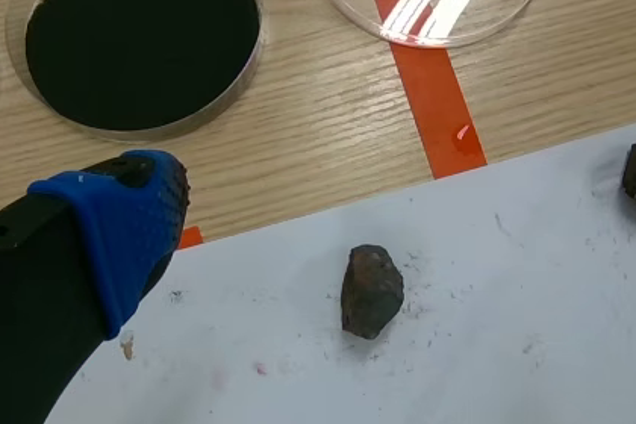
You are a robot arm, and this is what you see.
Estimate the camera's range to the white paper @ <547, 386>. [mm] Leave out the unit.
194
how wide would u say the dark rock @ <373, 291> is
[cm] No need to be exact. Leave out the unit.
2
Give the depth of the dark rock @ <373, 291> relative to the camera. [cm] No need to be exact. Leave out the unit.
18
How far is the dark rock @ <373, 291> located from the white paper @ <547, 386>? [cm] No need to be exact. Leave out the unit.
7
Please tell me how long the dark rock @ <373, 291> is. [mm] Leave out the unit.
29
